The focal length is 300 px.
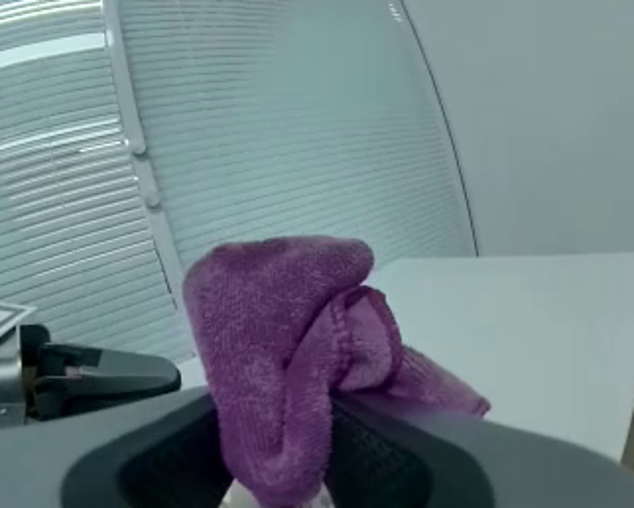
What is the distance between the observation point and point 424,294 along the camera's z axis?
1.946ft

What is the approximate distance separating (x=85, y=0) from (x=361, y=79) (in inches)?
31.58

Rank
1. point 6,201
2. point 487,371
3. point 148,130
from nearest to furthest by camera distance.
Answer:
1. point 487,371
2. point 6,201
3. point 148,130

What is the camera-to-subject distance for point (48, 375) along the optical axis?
0.494 feet

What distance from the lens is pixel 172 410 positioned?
7.3 centimetres

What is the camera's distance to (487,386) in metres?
0.295

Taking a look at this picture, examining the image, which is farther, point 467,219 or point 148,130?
point 467,219

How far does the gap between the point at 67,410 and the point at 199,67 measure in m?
0.711

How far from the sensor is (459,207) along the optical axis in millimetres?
1148

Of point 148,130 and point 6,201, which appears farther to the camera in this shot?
point 148,130

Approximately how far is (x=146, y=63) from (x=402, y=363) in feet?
2.440

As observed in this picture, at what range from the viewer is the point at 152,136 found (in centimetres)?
53.8

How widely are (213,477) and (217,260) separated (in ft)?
0.238

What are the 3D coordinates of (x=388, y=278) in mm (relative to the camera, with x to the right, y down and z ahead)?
(180, 62, 745)

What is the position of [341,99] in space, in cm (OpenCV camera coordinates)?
(8.1, -45.8, 82.1)

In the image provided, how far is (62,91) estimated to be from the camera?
1.362ft

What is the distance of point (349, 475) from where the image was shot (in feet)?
0.272

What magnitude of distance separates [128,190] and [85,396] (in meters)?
0.464

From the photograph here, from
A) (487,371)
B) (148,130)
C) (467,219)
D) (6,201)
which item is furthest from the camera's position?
(467,219)

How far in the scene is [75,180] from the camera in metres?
0.447

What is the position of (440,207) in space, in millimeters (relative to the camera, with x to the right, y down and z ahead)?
(459, -167, 1072)

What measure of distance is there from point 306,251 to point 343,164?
2.529 ft

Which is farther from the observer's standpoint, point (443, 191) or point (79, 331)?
point (443, 191)
